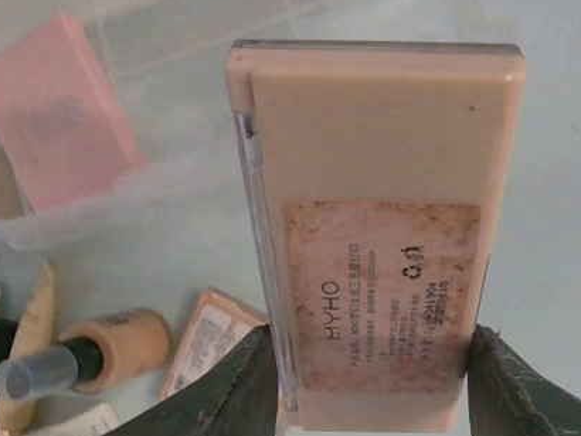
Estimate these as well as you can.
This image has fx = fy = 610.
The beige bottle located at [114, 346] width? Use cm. Roughly 3.4 centimetres.
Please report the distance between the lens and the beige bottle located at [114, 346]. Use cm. 29.3 centimetres, roughly.
